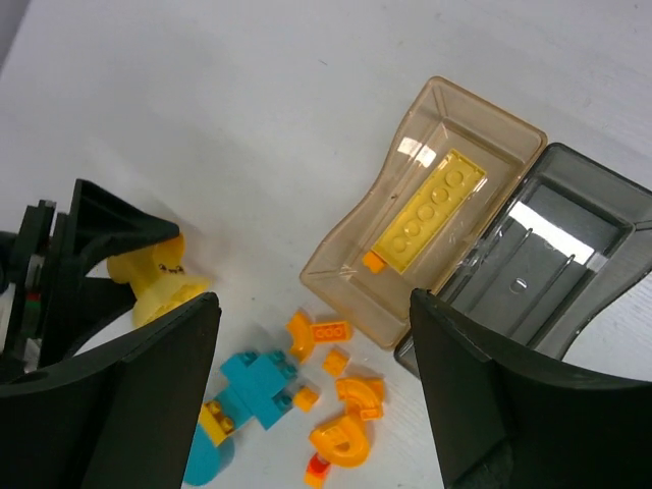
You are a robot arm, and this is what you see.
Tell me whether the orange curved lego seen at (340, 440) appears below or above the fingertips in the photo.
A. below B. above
A

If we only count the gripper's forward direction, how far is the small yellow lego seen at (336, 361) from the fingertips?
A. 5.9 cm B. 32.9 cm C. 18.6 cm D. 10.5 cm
A

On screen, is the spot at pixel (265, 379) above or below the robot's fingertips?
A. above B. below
B

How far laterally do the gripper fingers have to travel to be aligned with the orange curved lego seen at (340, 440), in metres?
0.016 m right

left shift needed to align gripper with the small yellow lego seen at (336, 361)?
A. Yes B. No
B

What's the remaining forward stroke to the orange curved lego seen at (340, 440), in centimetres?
0.7 cm

